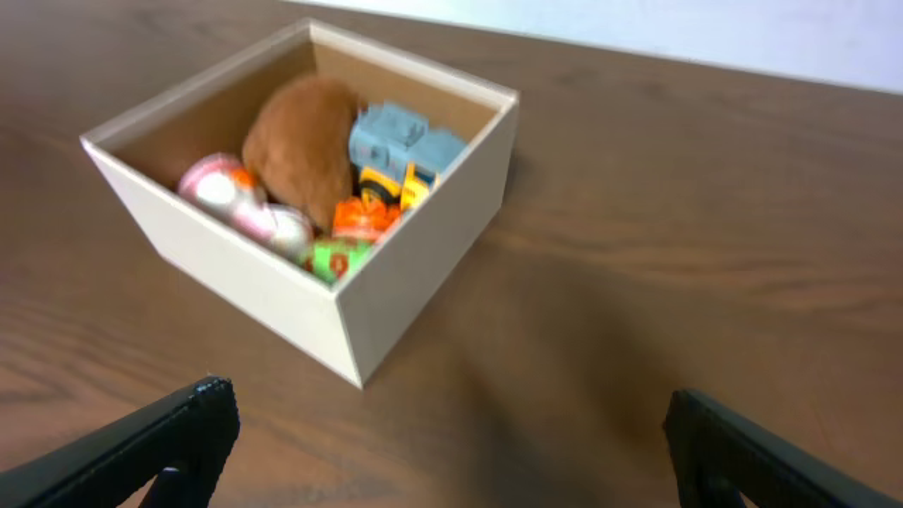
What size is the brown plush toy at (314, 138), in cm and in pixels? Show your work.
Real size ~ 9.3 cm
Opposite edges: (278, 199), (346, 86)
Apparent size = sqrt((346 - 278)**2 + (199 - 86)**2) = 132 px
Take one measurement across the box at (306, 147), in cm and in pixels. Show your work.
Real size ~ 20.9 cm
Opposite edges: (212, 290), (377, 42)
Apparent size = sqrt((377 - 212)**2 + (290 - 42)**2) = 298 px
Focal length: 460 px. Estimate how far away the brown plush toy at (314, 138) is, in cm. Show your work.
Distance from the camera = focal length * real size / apparent size = 460 * 9.3 / 132 = 32.4 cm
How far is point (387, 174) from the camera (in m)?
0.323
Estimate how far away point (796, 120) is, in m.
0.473
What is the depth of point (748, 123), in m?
0.466
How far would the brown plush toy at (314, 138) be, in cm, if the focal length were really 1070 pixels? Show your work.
Distance from the camera = focal length * real size / apparent size = 1070 * 9.3 / 132 = 75.4 cm
